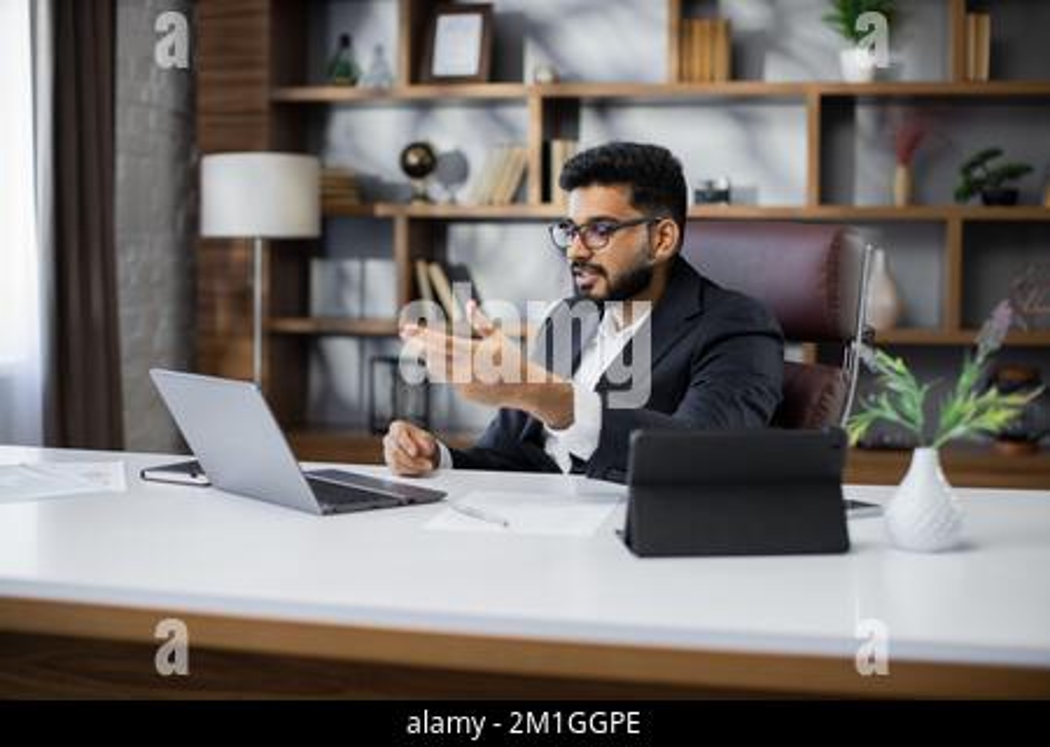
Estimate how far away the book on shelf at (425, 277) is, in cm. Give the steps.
Opposite edges: (419, 258), (427, 301)
True span across the view ≈ 14.1 cm
Apparent span = sqrt((427 - 419)^2 + (301 - 258)^2) = 44 px
Focal length ≈ 1330 px
Depth = focal length * true span / apparent span = 1330 * 14.1 / 44 = 426.2 cm
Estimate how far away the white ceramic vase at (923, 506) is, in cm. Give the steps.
Opposite edges: (923, 446), (923, 553)
True span across the view ≈ 11.9 cm
Apparent span = 553 - 446 = 107 px
Depth = focal length * true span / apparent span = 1330 * 11.9 / 107 = 147.9 cm
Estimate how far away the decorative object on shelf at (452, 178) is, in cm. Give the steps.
Opposite edges: (460, 150), (448, 201)
True span across the view ≈ 17.8 cm
Apparent span = sqrt((460 - 448)^2 + (201 - 150)^2) = 52 px
Depth = focal length * true span / apparent span = 1330 * 17.8 / 52 = 455.3 cm
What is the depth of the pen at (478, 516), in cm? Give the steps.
Opposite edges: (448, 504), (509, 524)
True span across the view ≈ 8.2 cm
Apparent span = sqrt((509 - 448)^2 + (524 - 504)^2) = 64 px
Depth = focal length * true span / apparent span = 1330 * 8.2 / 64 = 170.4 cm
